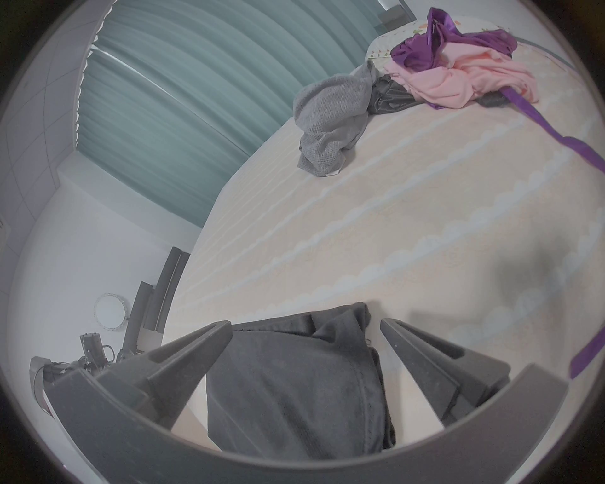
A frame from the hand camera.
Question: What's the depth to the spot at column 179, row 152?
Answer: about 135.2 centimeters

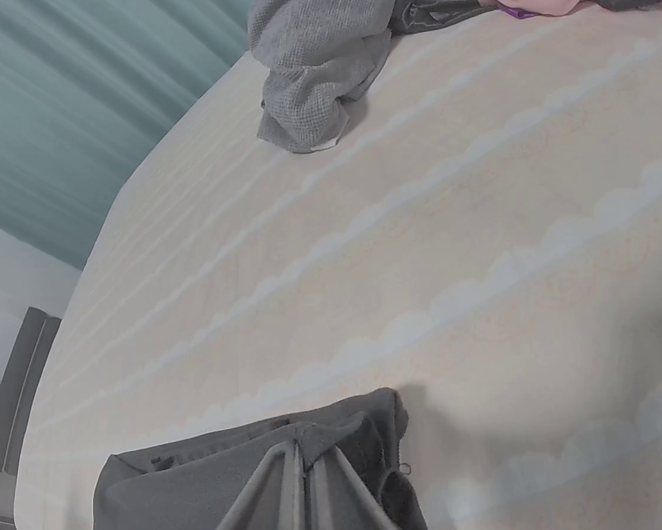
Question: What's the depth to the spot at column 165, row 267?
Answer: about 36.3 centimeters

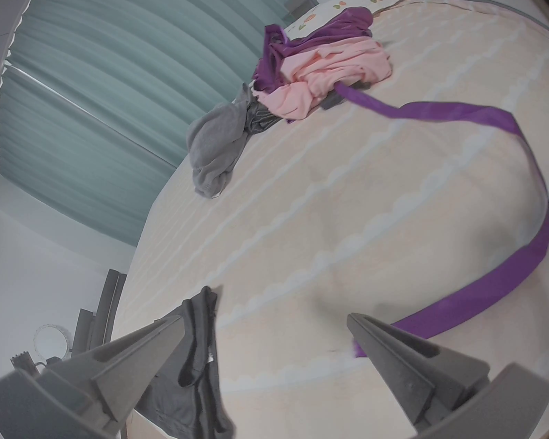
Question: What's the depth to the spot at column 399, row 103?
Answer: about 16.2 centimeters

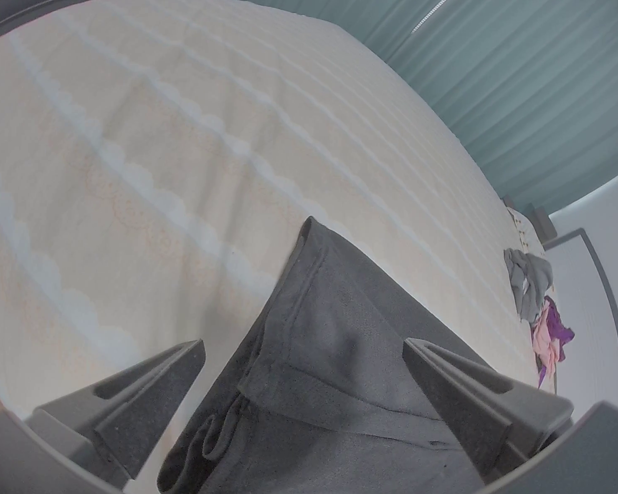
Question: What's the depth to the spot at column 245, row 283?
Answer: about 12.3 centimeters

